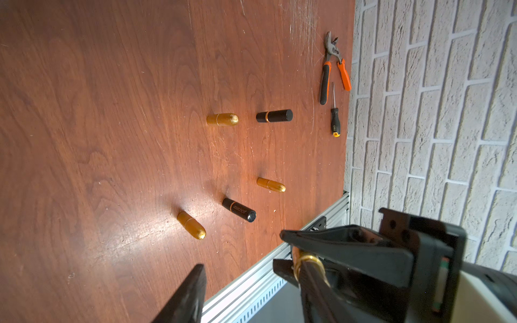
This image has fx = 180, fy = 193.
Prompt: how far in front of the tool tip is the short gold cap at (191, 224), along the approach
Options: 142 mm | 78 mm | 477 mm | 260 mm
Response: 142 mm

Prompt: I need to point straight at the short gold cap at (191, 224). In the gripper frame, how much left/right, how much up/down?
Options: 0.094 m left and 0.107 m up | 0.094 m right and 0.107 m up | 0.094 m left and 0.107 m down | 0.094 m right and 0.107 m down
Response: 0.094 m left and 0.107 m down

